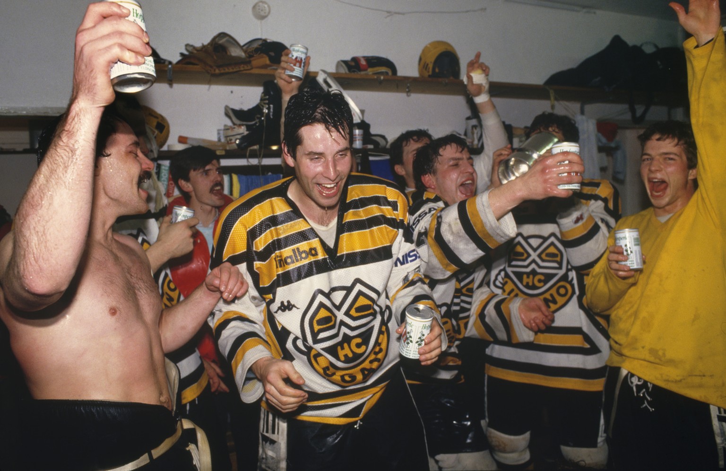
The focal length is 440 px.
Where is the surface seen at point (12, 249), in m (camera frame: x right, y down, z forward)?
(-0.93, 0.04, 1.17)

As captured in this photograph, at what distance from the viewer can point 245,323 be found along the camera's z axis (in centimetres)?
181

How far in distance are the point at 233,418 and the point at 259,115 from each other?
2513 millimetres

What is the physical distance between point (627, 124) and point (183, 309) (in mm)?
6348

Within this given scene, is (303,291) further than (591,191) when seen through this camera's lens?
No

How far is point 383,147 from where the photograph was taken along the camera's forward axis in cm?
444

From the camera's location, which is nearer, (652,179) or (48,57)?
(652,179)

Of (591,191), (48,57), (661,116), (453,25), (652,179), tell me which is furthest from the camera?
(661,116)

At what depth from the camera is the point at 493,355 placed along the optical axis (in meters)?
2.91

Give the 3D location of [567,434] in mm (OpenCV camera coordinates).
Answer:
(1301, 1265, 2805)

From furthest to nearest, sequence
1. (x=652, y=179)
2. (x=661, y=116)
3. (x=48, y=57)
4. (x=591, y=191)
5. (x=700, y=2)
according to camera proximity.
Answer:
1. (x=661, y=116)
2. (x=48, y=57)
3. (x=591, y=191)
4. (x=652, y=179)
5. (x=700, y=2)

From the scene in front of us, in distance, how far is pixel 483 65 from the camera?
3459mm

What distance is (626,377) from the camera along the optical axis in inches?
81.6

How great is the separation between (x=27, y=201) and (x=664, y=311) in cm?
238

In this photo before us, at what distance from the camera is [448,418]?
2654mm

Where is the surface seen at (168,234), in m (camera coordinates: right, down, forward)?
(-1.01, 0.00, 2.29)

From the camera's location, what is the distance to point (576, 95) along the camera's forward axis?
222 inches

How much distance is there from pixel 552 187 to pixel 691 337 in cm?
98

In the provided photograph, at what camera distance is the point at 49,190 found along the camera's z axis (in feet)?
3.33

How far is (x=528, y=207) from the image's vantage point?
130 inches

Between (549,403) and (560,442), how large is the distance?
0.32 m

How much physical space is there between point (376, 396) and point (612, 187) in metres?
2.19

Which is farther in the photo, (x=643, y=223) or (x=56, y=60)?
(x=56, y=60)
